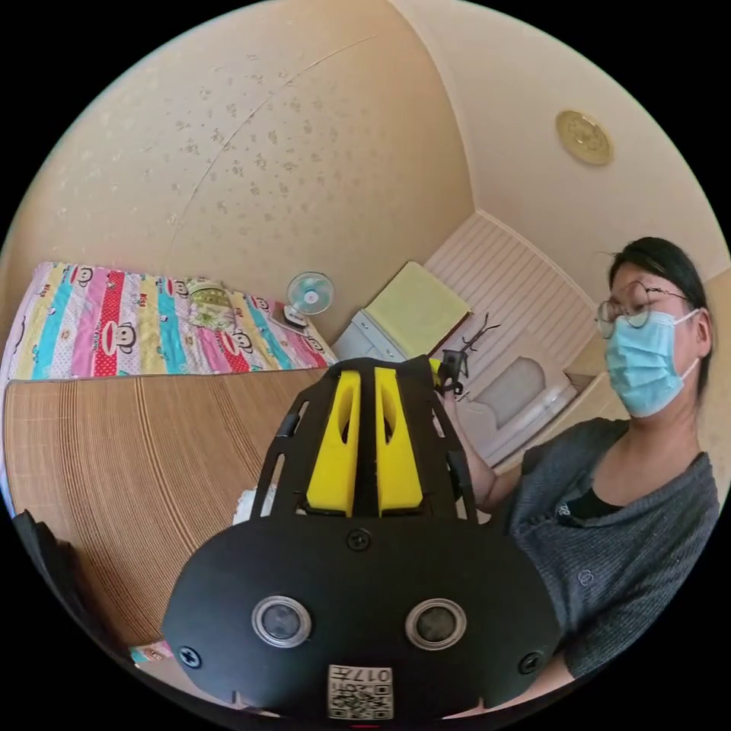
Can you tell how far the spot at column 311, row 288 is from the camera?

1469 mm

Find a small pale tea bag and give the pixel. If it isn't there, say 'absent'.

absent

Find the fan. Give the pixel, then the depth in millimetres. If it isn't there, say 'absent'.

column 310, row 293, 1492 mm

